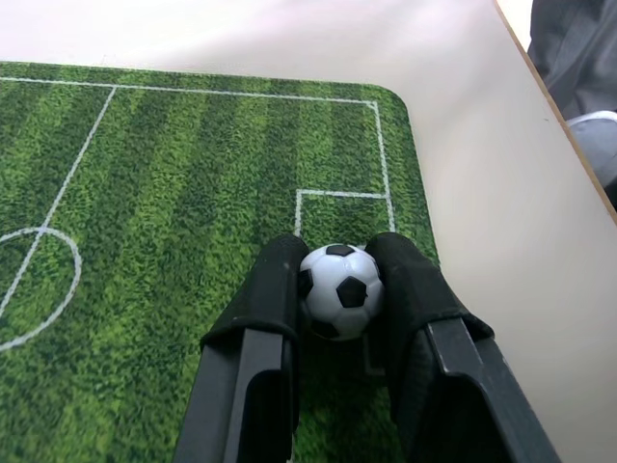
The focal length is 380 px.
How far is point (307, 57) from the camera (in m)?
0.17
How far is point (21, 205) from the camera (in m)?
0.12
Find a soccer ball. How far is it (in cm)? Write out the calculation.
Location: (339, 289)
Opposite edges: (341, 245), (341, 340)
Apparent size = 340 - 245 = 95 px
True size ≈ 2.0 cm
Depth = focal length × true size / apparent size = 380 × 2.0 / 95 = 8.0 cm
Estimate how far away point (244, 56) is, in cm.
17.0
